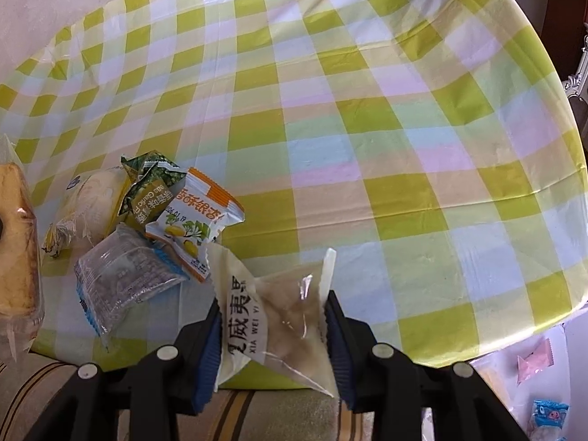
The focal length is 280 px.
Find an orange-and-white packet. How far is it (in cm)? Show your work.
Location: (203, 207)
Edges: (174, 253), (224, 189)
Size in pixels = sqrt((224 - 174)**2 + (253 - 189)**2) = 81 px
Actual size ~ 5.9 cm
Depth = focal length * actual size / size in pixels = 280 * 5.9 / 81 = 20.4 cm
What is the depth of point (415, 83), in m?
0.255
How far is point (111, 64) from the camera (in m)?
0.401
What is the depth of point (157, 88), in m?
0.360
